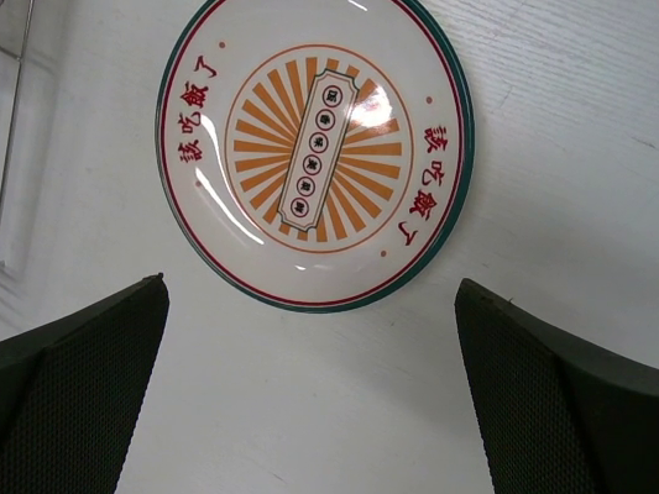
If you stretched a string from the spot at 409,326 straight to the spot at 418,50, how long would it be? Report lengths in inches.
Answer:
6.2 in
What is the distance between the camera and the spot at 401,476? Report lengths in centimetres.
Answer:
32.2 cm
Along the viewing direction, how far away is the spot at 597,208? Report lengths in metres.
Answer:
0.243 m
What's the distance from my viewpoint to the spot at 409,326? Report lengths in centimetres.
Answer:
29.7 cm
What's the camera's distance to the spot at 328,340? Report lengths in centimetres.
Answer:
32.1 cm
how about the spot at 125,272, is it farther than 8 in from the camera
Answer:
Yep
